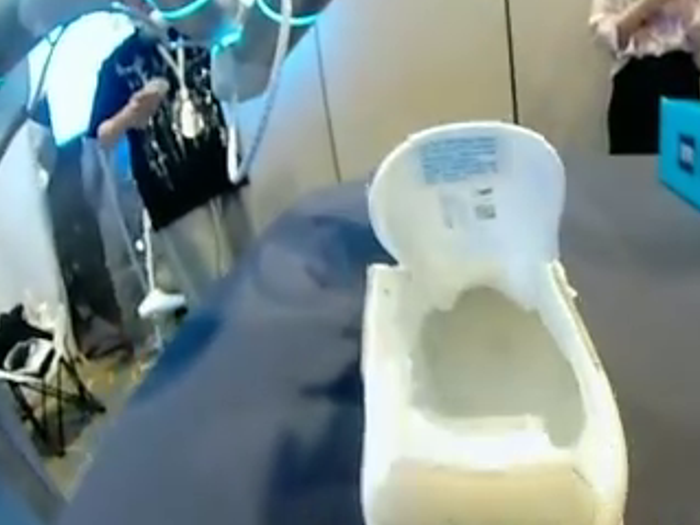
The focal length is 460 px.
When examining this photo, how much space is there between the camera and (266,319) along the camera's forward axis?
0.453m

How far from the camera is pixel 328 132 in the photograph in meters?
2.069

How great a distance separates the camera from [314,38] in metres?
1.916

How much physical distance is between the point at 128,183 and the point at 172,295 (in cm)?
77.8

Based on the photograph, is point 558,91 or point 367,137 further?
point 367,137

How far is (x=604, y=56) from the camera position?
152.7 cm

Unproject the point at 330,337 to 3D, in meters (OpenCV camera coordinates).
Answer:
(-0.017, 0.061, 0.386)

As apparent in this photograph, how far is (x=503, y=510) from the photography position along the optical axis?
0.248ft

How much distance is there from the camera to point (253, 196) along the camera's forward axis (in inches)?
92.02

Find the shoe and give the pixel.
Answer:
(486, 409)

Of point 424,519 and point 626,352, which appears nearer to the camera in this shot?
point 424,519

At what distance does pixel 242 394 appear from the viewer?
13.60 inches

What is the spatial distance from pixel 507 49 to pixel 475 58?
13.5 centimetres

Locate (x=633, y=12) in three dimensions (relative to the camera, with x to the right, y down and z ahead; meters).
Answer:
(0.806, -0.898, 1.167)

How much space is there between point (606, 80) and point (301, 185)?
141.7 cm

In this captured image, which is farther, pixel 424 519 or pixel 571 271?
pixel 571 271

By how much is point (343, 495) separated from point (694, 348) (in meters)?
0.254

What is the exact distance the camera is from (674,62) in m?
1.185
